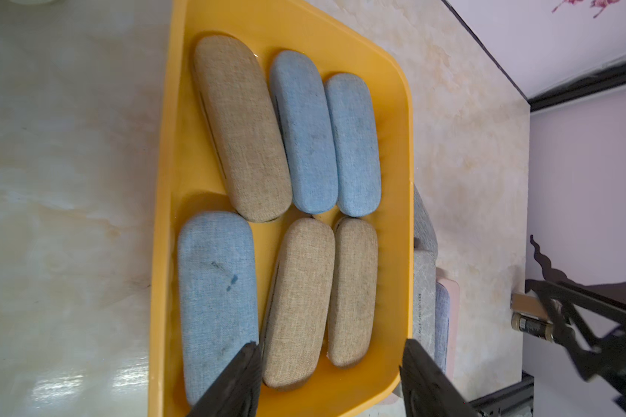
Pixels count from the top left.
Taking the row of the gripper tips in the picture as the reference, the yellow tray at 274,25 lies above it.
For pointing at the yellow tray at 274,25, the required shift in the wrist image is up.
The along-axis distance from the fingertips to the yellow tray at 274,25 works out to 0.222 meters.
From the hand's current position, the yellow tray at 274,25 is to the left.
